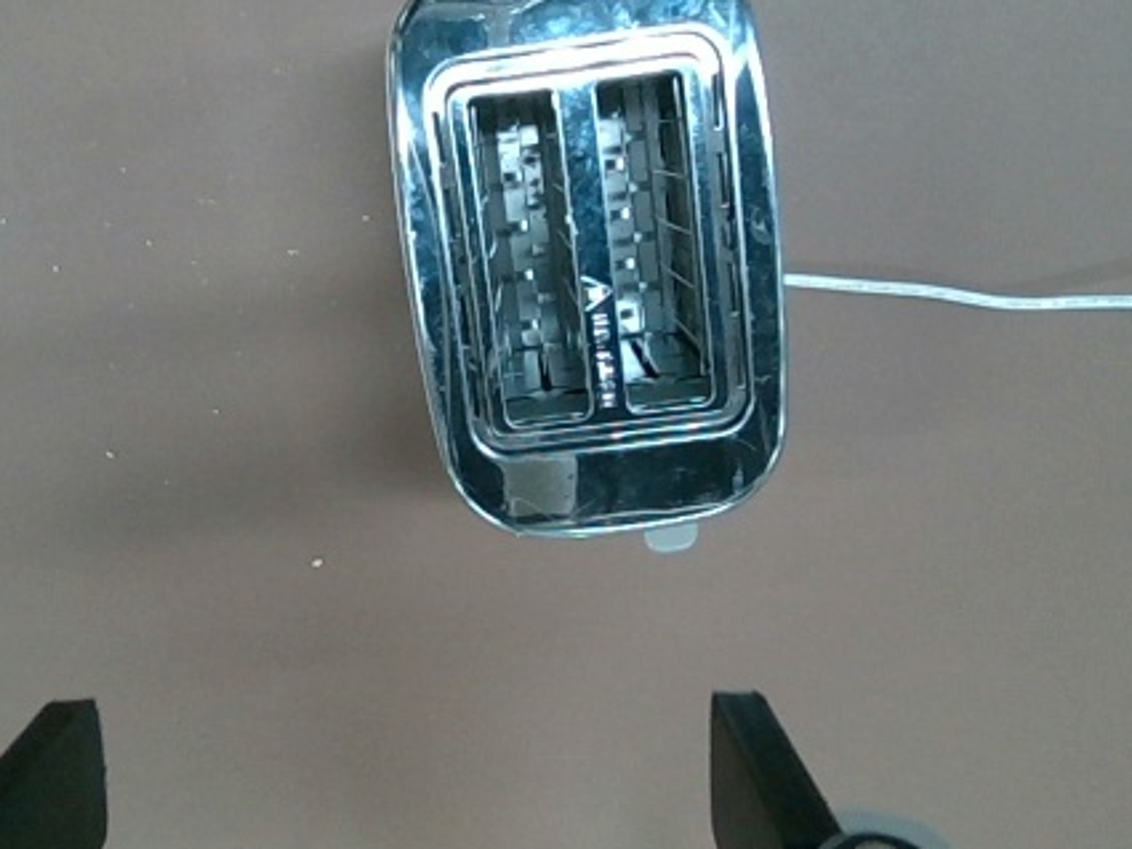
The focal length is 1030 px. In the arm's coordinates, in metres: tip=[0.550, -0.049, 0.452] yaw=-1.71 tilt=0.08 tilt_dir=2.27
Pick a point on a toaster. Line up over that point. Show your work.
Toaster: at (592, 230)
Where the gripper would land: (479, 365)
Error right in the picture ≈ 0.047 m
Error up in the picture ≈ 0.057 m
Picture right, in the arm's axes = (cos(yaw), sin(yaw)) = (cos(-1.71), sin(-1.71)) = (-0.139, -0.990)
Picture up, in the arm's axes = (-sin(yaw), cos(yaw)) = (0.990, -0.139)
Move = error right × picture right + error up × picture up = 0.047 × (-0.139, -0.990) + 0.057 × (0.990, -0.139) = (0.050, -0.054) m
New position = tip + move = (0.550, -0.049) + (0.050, -0.054) = (0.600, -0.103) m
Distance to move = √(0.050² + (-0.054)²) = 0.074 m
Lined up before the move (within 0.02 m)? 0.074 ≥ 0.02, so no
